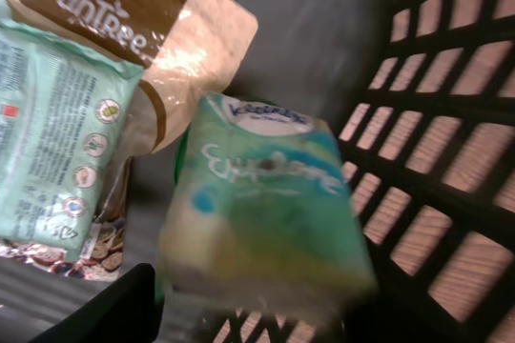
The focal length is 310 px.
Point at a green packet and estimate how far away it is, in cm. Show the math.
Position in the image: (51, 90)
Endpoints: (14, 239), (63, 39)
Size in pixels = √((63 − 14)² + (239 − 39)²) = 206 px
Physical size ≈ 11.2 cm
Depth = focal length × physical size ÷ size in pixels = 310 × 11.2 ÷ 206 = 16.9 cm
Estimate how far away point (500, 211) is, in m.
0.096
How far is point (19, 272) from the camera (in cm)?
23.6
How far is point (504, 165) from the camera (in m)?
0.100
